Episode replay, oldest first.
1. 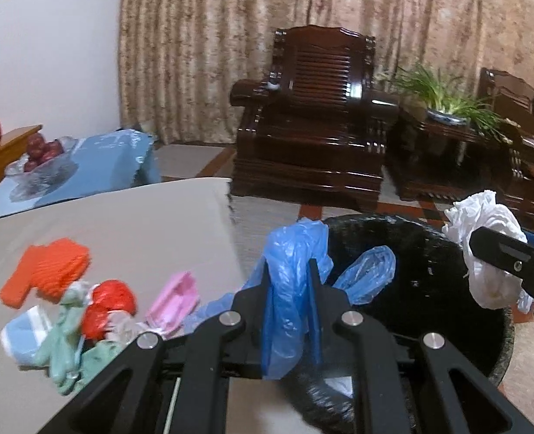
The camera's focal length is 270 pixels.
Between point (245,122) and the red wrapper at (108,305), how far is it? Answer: Approximately 125.9cm.
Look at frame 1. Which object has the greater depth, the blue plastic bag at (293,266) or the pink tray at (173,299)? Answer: The pink tray.
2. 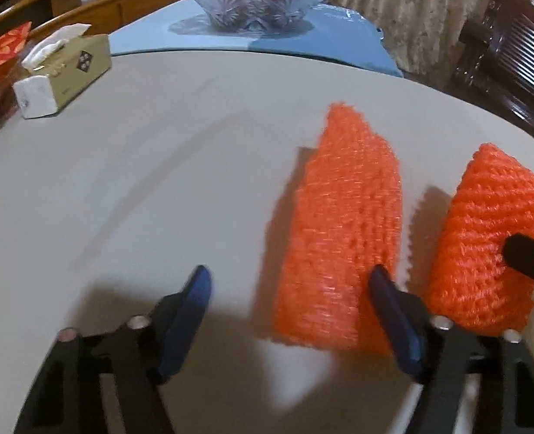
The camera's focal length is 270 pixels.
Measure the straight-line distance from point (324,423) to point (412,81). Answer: Approximately 36.7cm.
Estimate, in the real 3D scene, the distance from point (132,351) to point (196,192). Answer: Approximately 10.8cm.
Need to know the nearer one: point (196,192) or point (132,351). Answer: Point (132,351).
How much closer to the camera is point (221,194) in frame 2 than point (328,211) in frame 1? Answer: 122.0cm.
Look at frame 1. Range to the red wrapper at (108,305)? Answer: Approximately 25.5cm.
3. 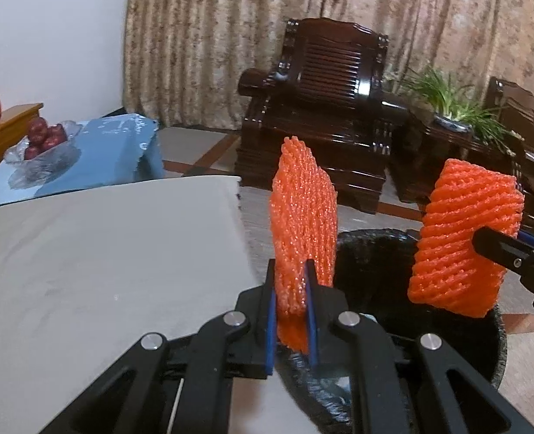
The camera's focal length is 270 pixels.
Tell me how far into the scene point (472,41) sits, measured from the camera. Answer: Approximately 120.6cm.
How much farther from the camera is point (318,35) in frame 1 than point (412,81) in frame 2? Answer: 123.1cm.
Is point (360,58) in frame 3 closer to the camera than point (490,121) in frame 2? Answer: Nope.
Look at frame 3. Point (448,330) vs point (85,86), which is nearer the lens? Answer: Point (448,330).
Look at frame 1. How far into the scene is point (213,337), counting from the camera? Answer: Approximately 6.9cm.
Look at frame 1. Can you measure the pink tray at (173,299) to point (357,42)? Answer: Approximately 186.4cm.
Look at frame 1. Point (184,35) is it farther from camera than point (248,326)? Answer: Yep.
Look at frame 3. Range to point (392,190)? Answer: Approximately 158.5cm.
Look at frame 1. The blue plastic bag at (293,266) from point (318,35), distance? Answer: Approximately 192.0cm.
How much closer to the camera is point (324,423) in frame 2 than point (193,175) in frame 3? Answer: 147.5cm.
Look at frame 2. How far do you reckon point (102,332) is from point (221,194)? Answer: Approximately 10.2cm.
